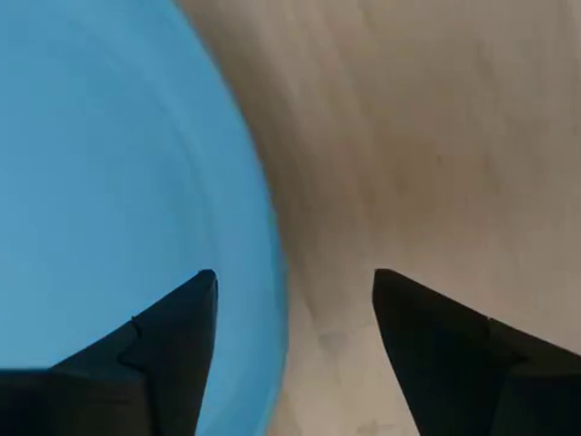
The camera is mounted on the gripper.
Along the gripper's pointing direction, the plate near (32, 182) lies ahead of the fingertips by 0.051 m.
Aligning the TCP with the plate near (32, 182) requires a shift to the left.
